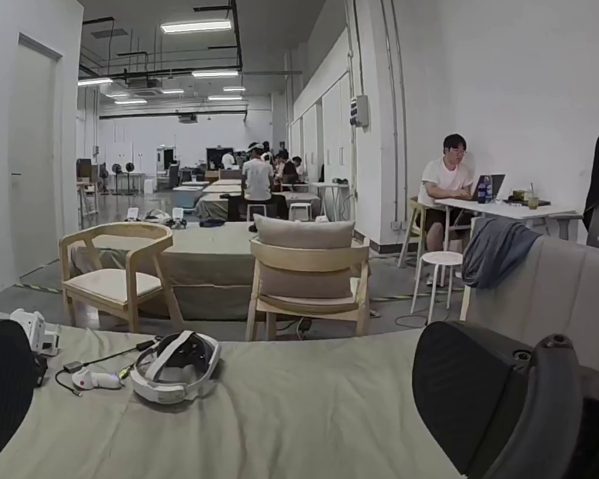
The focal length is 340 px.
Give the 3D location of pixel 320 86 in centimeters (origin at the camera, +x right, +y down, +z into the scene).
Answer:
(49.2, -293.5, 613.6)

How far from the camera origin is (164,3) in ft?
20.613

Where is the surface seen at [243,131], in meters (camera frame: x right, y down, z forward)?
(-1.241, -2.455, 7.340)

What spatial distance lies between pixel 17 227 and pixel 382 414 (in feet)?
10.091

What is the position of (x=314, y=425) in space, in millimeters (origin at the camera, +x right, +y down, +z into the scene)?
(53, 432, 725)

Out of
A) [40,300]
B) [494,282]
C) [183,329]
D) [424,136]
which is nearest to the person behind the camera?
[494,282]

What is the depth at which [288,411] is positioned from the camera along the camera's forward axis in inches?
30.48

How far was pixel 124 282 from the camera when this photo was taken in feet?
5.211

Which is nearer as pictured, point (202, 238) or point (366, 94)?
point (202, 238)

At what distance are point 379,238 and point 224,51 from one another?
738.4cm

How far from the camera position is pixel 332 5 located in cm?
596.2

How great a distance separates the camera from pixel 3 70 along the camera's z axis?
5.573 ft

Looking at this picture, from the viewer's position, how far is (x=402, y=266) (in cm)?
345.0

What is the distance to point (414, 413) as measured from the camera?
2.468ft

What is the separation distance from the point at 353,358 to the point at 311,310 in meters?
0.516

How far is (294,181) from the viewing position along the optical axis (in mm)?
6710

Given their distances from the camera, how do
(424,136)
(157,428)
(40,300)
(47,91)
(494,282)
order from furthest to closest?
(424,136), (47,91), (40,300), (494,282), (157,428)

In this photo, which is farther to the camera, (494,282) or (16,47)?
(16,47)

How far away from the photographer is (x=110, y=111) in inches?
268.27

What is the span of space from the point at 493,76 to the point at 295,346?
2.745 metres

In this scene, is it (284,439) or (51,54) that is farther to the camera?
(51,54)

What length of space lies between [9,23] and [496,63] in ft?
13.688

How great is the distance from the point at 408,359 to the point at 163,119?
7.583m
